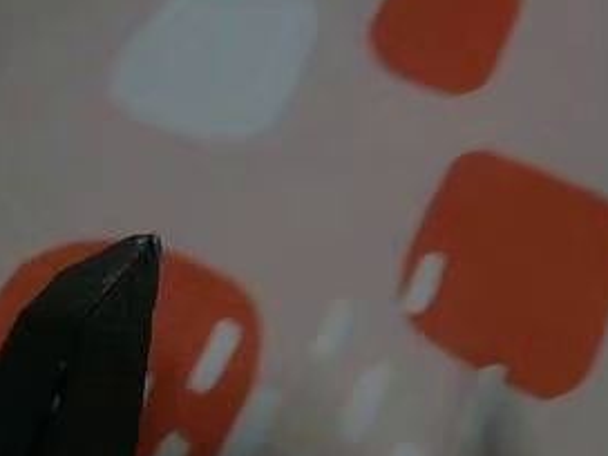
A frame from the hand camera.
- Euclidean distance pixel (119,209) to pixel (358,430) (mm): 78
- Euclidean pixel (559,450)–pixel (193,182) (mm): 108
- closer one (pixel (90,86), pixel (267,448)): pixel (267,448)
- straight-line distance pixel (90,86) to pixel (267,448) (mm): 104
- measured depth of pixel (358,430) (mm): 207
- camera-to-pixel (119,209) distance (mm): 225
